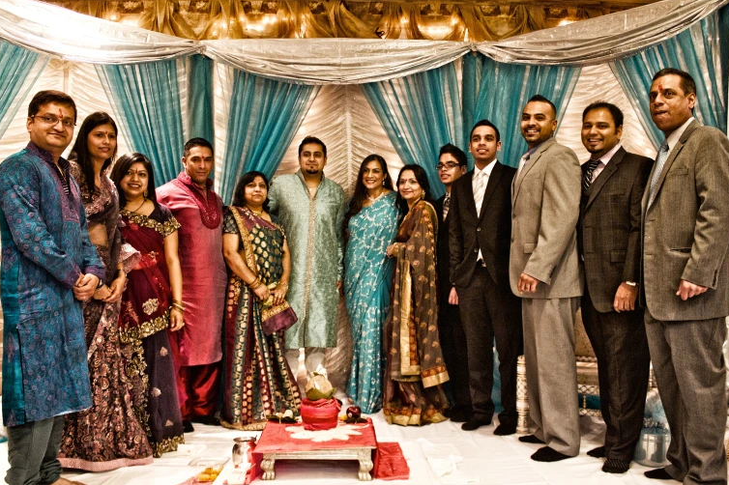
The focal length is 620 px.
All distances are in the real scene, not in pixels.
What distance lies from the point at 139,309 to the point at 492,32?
10.7 feet

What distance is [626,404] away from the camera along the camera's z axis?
9.20 ft

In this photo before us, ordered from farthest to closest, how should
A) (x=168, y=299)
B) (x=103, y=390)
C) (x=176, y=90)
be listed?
(x=176, y=90) → (x=168, y=299) → (x=103, y=390)

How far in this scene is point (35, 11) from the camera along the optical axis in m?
3.48

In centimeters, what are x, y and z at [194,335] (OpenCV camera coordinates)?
(-99, 54, 358)

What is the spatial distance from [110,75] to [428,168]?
7.13 ft

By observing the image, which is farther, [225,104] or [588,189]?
[225,104]

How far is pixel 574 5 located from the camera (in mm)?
4772

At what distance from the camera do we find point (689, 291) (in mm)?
2370

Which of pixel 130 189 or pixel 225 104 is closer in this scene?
pixel 130 189

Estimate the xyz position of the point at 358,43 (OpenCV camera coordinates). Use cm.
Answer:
(-4, -135, 421)

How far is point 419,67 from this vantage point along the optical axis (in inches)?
165

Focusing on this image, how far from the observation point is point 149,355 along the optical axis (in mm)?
3051

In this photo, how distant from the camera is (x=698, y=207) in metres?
2.44

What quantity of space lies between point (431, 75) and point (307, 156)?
43.0 inches

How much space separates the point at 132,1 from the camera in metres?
4.63

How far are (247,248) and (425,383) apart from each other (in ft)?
4.36

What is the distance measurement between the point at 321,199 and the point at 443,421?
159 cm

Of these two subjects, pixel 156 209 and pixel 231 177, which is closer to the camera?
pixel 156 209

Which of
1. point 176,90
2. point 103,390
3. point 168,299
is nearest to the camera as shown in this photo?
point 103,390

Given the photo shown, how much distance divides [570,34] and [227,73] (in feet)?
7.63

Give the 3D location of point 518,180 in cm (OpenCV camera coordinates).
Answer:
(80, -33, 322)

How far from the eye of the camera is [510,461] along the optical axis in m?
2.97
